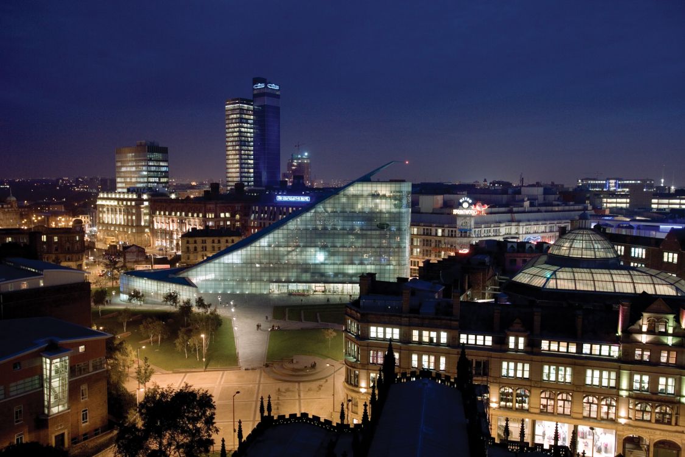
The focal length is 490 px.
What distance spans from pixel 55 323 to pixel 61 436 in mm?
12572

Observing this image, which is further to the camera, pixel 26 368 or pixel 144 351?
pixel 144 351

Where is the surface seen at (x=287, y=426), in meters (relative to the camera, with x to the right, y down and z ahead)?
(-4.41, 15.77, 39.12)

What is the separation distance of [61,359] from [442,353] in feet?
132

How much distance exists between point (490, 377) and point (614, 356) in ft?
42.0

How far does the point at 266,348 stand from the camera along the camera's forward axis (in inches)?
3049

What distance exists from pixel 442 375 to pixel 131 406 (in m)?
36.6

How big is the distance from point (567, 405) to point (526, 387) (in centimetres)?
427

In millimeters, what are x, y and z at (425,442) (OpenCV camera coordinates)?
(4854, 12546, 28828)

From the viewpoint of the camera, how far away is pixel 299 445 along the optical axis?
35.7 meters

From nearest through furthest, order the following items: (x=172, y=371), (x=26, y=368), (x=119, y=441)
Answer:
(x=119, y=441), (x=26, y=368), (x=172, y=371)

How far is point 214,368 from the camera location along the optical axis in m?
69.9

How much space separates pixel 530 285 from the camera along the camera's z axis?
70.2m

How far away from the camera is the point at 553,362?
5188 centimetres

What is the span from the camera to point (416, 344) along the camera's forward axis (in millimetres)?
55906

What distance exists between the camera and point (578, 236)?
70.8m

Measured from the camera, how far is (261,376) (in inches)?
2648

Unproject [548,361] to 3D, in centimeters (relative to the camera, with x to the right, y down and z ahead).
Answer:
(2175, 1406, 5197)

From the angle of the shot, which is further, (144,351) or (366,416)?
(144,351)

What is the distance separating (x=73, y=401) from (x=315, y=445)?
3126cm

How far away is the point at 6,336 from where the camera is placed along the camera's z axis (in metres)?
50.5

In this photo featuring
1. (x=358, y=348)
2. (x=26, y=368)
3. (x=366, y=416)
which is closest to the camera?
(x=366, y=416)

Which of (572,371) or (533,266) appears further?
(533,266)
